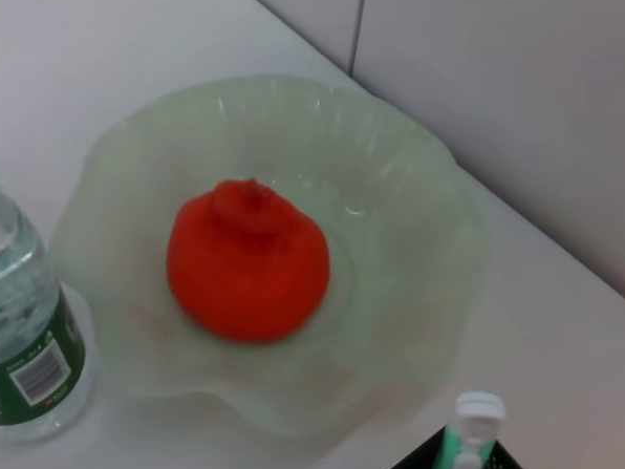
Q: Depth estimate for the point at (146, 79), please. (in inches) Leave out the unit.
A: 18.2
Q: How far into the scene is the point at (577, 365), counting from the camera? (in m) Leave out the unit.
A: 0.347
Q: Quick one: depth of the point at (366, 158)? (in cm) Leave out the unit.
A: 38.9
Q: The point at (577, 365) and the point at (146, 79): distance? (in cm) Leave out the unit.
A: 34.1
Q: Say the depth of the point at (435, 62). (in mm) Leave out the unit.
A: 407
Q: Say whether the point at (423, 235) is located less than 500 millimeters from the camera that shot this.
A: Yes
